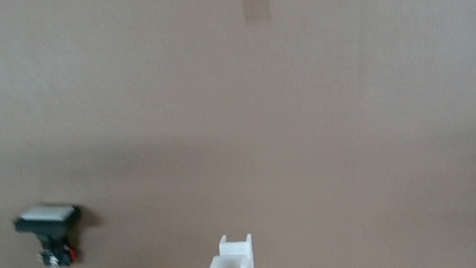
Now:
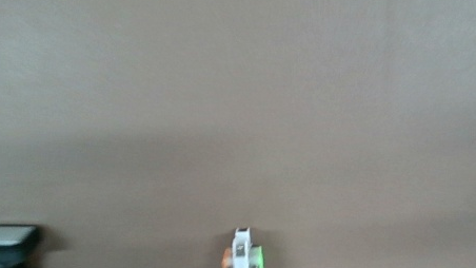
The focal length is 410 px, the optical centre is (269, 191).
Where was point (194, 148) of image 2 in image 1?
[205, 144]
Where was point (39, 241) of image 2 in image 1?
[78, 218]
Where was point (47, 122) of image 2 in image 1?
[88, 122]
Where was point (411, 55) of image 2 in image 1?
[379, 71]
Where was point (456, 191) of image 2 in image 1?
[418, 181]
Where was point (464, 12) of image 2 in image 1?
[422, 37]
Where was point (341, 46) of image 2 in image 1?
[324, 64]
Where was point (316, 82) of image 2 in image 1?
[304, 92]
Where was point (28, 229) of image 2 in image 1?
[70, 209]
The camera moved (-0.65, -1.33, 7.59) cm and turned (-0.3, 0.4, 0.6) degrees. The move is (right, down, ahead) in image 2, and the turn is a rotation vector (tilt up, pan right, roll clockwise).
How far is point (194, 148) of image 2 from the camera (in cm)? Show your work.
Same point in image 1: (205, 144)
Lens distortion: small
Corrected for the turn = (205, 144) rotated by (0.3, -0.4, -0.6) degrees = (202, 142)
Shift in x = 202 - 194 = 8 px, too small to triangulate
Depth ~ 31.5 cm
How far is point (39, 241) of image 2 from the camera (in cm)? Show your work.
Same point in image 1: (78, 218)
Lens distortion: small
Corrected for the turn = (78, 218) rotated by (0.3, -0.4, -0.6) degrees = (75, 218)
Shift in x = 75 - 39 = 36 px
Pixels from centre = 75 - 269 = -194 px
Depth = (focal length * move right - pixels from centre * move ahead) / shift = (410 * (-0.65) - (-194) * 7.59) / 36 = (-266.5 - (-1472.46)) / 36 = 1205.96 / 36 = 33.5 cm
